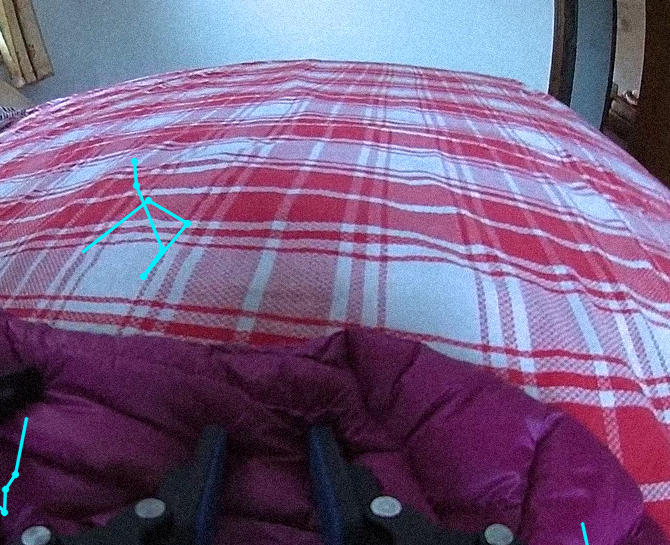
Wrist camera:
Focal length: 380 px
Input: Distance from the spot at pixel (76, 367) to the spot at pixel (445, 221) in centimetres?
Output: 21.3
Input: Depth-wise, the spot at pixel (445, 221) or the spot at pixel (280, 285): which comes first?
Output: spot at pixel (280, 285)
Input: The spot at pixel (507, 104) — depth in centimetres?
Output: 55.0
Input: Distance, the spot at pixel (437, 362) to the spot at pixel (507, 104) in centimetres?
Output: 59.1
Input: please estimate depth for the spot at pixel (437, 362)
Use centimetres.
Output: 12.3
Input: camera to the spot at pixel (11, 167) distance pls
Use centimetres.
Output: 39.2
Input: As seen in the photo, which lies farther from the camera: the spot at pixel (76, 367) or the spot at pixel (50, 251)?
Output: spot at pixel (50, 251)
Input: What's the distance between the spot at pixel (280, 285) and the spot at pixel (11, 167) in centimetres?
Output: 51.1
